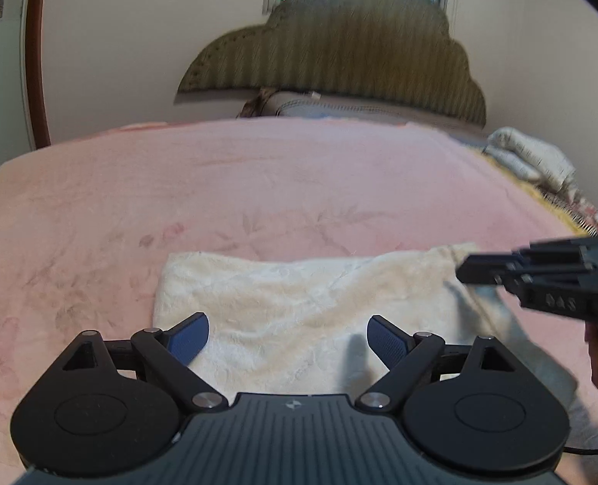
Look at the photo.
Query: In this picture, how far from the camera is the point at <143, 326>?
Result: The depth of the point at <143, 326> is 0.175 metres.
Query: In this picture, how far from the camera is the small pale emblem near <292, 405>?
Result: The depth of the small pale emblem near <292, 405> is 0.062 metres.
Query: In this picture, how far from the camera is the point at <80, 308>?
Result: The depth of the point at <80, 308> is 0.172 metres.
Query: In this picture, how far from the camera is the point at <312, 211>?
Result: The depth of the point at <312, 211> is 0.326 metres.
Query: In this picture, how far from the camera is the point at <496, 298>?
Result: The depth of the point at <496, 298> is 0.226 metres.
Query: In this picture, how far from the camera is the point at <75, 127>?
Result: The depth of the point at <75, 127> is 0.983 metres.
